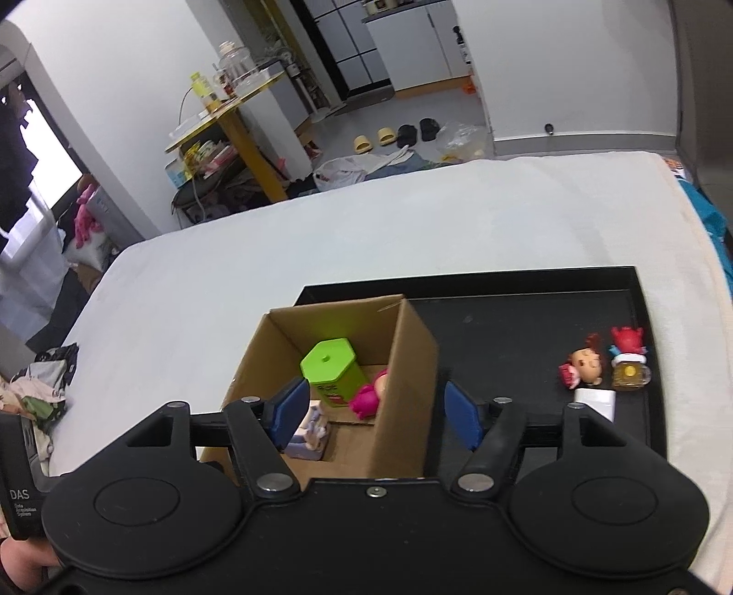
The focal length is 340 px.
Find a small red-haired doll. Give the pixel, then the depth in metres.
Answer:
(584, 366), 0.247 metres

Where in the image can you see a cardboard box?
[408,366]

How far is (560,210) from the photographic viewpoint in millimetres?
401

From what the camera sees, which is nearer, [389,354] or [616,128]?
[389,354]

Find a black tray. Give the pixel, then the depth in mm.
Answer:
(513, 330), 324 mm

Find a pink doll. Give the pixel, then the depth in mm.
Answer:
(369, 396), 295 mm

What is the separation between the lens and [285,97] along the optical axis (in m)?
2.356

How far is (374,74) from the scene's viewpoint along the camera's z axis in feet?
8.223

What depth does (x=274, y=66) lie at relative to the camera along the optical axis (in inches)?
85.73

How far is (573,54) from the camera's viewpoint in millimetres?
868

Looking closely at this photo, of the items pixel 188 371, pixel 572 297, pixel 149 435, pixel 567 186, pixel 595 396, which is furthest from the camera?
pixel 188 371

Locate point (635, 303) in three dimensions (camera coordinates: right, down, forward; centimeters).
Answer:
(25.6, 0.0, 27.3)

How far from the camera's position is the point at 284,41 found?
88.27 inches

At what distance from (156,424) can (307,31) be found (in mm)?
3242

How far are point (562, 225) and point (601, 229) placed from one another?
0.173ft

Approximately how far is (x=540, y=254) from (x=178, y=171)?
1771 mm

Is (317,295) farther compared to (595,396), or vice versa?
(317,295)

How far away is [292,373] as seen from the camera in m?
0.352

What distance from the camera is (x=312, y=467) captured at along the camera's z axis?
0.955 ft

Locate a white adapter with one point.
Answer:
(596, 401)

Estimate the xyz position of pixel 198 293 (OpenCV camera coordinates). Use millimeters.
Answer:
(-368, -20, 631)

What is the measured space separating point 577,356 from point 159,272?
0.973 meters

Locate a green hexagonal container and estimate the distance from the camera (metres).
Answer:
(332,371), 0.304 metres
